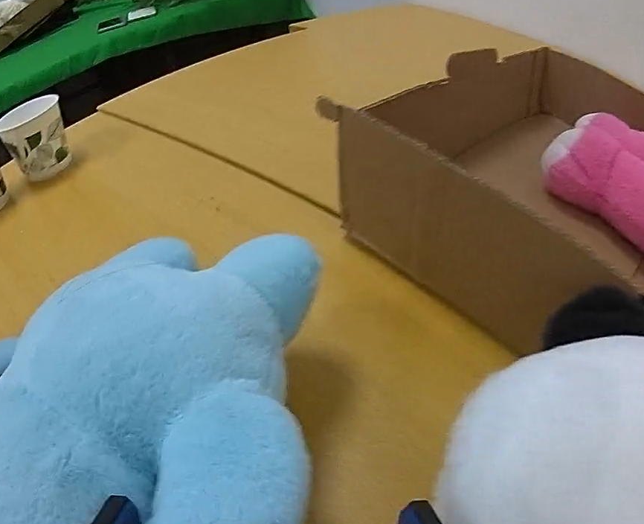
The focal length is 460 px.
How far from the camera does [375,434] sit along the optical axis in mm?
199

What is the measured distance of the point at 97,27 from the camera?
94.6 centimetres

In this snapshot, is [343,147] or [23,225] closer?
[343,147]

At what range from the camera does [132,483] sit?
0.354 feet

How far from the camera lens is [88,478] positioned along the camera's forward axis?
0.337 feet

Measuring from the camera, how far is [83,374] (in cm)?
11.5

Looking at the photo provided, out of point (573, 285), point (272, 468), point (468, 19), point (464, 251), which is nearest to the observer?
point (272, 468)

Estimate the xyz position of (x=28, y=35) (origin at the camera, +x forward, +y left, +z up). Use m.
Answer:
(1.051, 0.813, 0.751)

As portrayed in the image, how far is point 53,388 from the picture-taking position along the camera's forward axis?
0.371ft

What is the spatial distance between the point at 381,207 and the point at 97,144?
0.326 meters

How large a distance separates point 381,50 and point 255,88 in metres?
0.220

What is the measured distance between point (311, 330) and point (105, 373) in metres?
0.139

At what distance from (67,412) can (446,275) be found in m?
0.193

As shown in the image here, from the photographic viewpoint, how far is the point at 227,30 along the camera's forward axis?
1046mm

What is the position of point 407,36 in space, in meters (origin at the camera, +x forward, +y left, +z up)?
(0.681, -0.145, 0.378)

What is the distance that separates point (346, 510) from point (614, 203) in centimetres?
27.8

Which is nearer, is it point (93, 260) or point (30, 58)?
point (93, 260)

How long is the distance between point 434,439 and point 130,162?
34.2cm

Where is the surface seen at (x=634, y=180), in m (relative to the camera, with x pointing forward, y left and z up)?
(0.274, -0.224, 0.075)

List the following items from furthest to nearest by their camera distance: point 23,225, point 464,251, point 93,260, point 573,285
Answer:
point 23,225 > point 93,260 > point 464,251 > point 573,285

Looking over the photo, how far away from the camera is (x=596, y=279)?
0.167 metres

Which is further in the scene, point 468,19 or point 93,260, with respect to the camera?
point 468,19

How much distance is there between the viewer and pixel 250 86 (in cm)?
49.8
